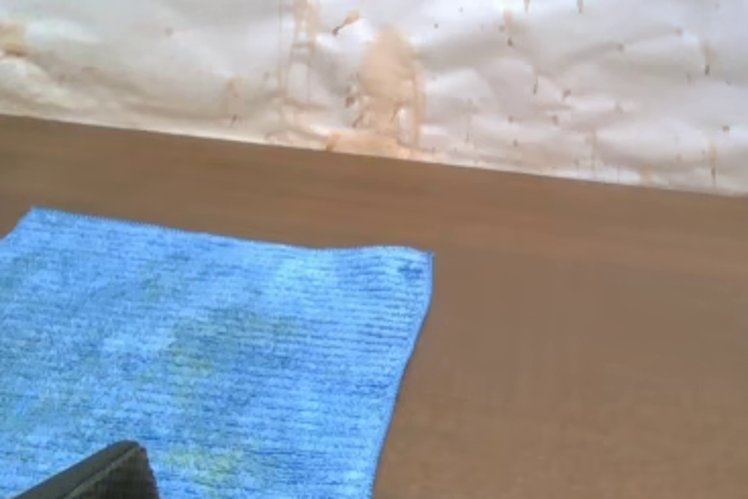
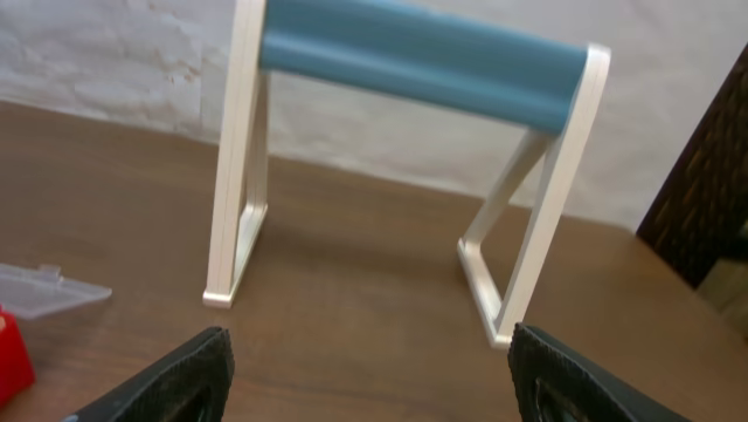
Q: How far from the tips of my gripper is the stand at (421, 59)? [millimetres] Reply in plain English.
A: The gap from the gripper tips to the stand at (421, 59) is around 261 millimetres.
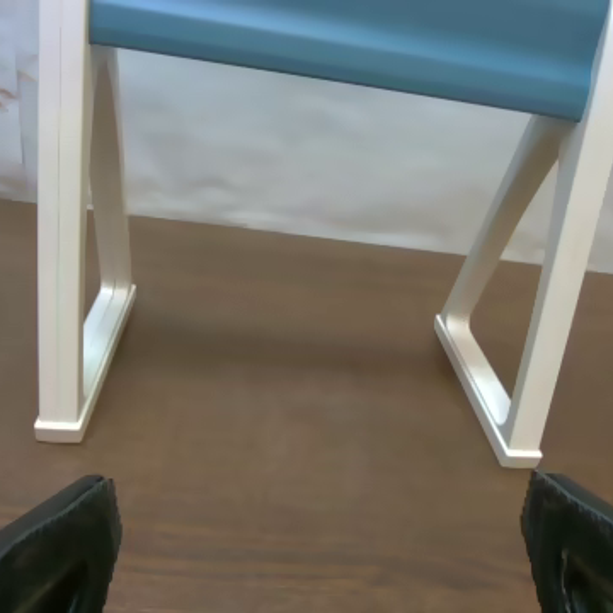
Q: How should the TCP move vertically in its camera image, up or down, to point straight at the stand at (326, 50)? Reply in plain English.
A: In this camera frame, the fingers aim at the stand at (326, 50) once they move up.
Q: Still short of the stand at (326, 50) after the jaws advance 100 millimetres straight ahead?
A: yes
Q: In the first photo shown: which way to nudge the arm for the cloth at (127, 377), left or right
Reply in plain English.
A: Horizontally, the cloth at (127, 377) is offset from the gripper to the left.
